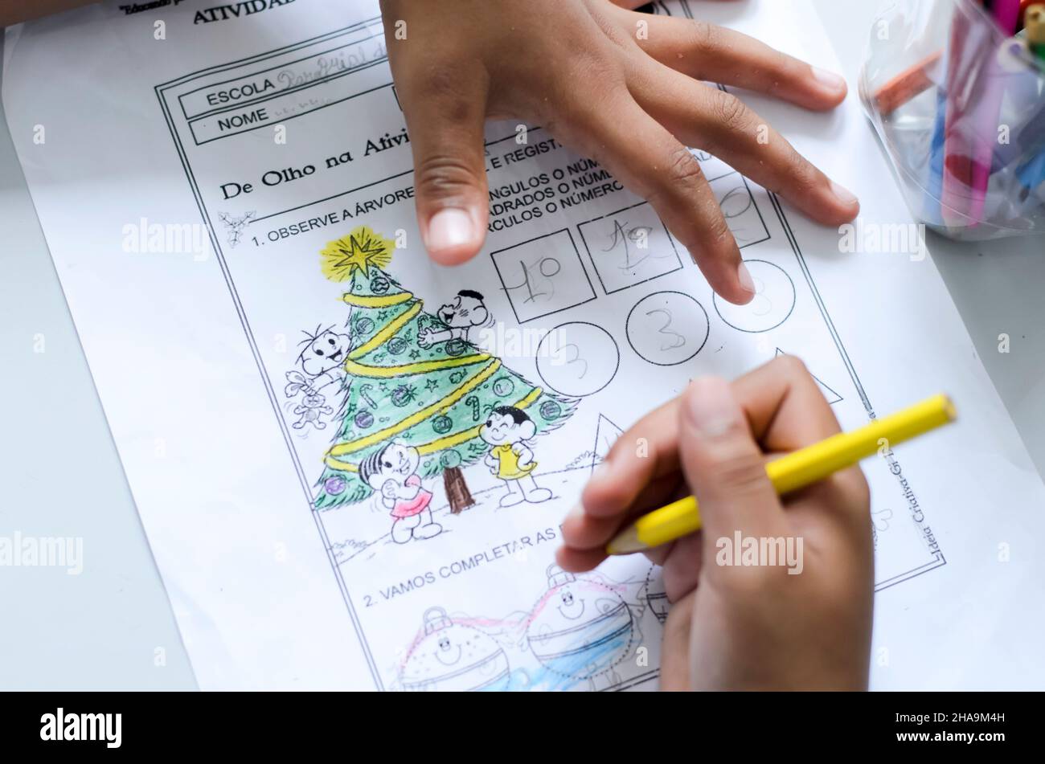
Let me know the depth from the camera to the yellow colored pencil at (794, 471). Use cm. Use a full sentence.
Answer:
From the viewpoint of this photo, the yellow colored pencil at (794, 471) is 32.9 cm away.
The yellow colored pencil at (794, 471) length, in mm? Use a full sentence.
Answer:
In real life, the yellow colored pencil at (794, 471) is about 96 mm long.
